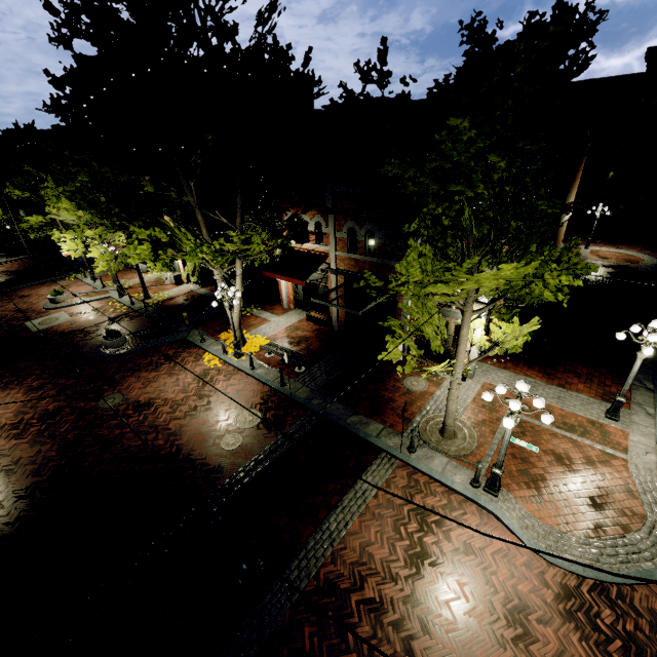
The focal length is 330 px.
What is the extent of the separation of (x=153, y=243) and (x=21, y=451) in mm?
8479

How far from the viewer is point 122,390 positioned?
13.9 meters

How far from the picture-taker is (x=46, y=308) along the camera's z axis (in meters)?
22.0

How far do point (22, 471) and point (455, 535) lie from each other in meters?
13.1

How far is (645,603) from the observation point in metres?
6.84

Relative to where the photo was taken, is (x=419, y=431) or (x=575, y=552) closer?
(x=575, y=552)

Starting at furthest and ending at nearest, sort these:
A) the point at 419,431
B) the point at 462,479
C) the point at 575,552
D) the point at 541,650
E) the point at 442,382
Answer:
the point at 442,382 > the point at 419,431 > the point at 462,479 > the point at 575,552 > the point at 541,650

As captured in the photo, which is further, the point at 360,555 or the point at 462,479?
the point at 462,479

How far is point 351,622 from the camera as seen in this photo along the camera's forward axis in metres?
6.74

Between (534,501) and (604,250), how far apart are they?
28.1m

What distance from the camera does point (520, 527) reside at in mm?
8195

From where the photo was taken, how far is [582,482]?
9156 mm

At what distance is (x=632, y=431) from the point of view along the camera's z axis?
34.8 feet

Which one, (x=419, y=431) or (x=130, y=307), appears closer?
(x=419, y=431)

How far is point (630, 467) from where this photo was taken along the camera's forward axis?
9453 millimetres

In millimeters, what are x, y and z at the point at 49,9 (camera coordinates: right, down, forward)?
(-7815, -8937, 9211)

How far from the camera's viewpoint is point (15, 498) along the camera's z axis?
9.64 metres

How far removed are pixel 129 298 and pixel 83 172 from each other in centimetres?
1239

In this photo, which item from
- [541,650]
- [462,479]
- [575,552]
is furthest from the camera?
[462,479]

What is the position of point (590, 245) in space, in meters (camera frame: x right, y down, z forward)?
(23.49, -7.40, 29.42)

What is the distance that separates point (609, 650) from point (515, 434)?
17.3 ft

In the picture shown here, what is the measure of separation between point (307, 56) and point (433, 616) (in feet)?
49.6

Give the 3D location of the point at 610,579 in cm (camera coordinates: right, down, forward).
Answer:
(615, 547, 716)
